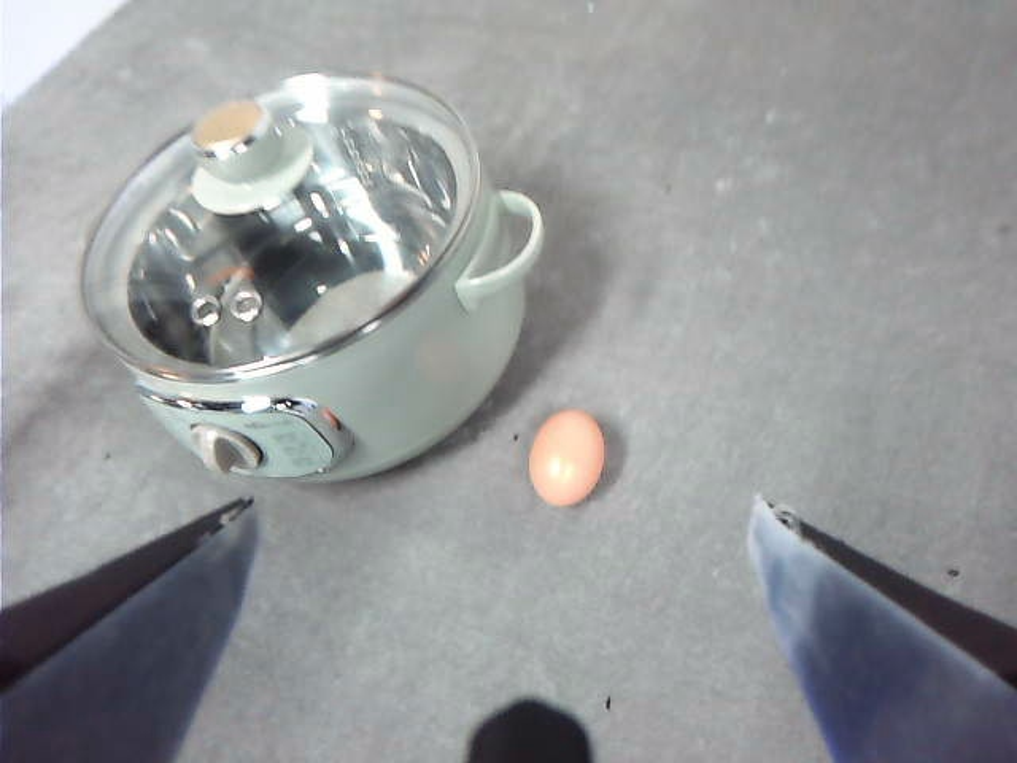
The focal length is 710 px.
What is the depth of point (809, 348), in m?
0.444
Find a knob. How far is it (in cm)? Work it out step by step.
Pixel: (228, 452)
Edges: (193, 441), (261, 461)
Apparent span = √((261 - 193)² + (461 - 441)²) = 71 px
Actual span ≈ 3.6 cm
Depth = focal length · actual span / apparent span = 710 · 3.6 / 71 = 36.0 cm
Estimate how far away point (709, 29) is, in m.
0.637
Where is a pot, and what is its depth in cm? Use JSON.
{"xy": [302, 278], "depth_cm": 51.3}
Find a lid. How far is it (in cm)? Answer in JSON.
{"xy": [262, 242], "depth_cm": 49.2}
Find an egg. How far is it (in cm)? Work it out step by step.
Pixel: (566, 453)
Edges: (567, 410), (567, 506)
Apparent span = 506 - 410 = 96 px
Actual span ≈ 5.5 cm
Depth = focal length · actual span / apparent span = 710 · 5.5 / 96 = 40.7 cm
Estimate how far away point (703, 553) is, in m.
0.390
